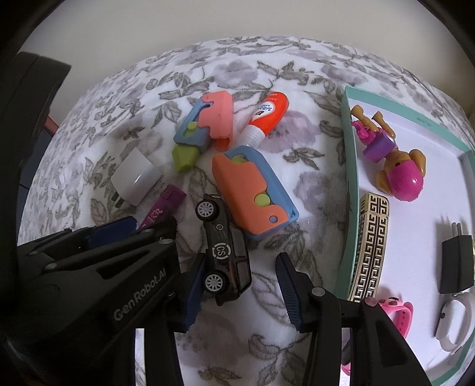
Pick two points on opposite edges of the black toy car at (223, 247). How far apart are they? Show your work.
True span: about 2.4 cm
Opposite edges: (206, 250), (246, 245)
Apparent span = sqrt((246 - 206)^2 + (250 - 245)^2) = 40 px
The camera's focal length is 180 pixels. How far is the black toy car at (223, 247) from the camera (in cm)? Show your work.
Depth = focal length * true span / apparent span = 180 * 2.4 / 40 = 10.8 cm
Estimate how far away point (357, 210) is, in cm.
9.3
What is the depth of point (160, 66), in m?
0.274
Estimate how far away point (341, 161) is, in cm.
13.8
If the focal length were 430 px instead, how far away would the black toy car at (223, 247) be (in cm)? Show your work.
Depth = focal length * true span / apparent span = 430 * 2.4 / 40 = 25.8 cm
